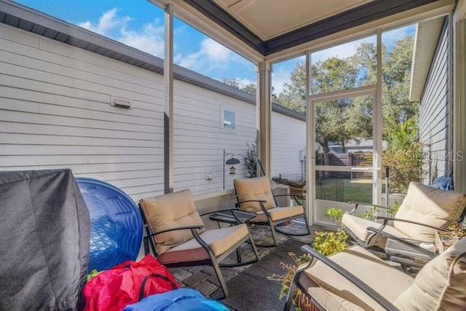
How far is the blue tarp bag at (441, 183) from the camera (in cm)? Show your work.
Opposite edges: (430, 183), (453, 186)
True size ≈ 27.5 cm
Size in pixels = √((453 - 430)² + (186 - 183)²) = 23 px
Focal length ≈ 230 px
Depth = focal length · true size / size in pixels = 230 · 27.5 / 23 = 275.0 cm
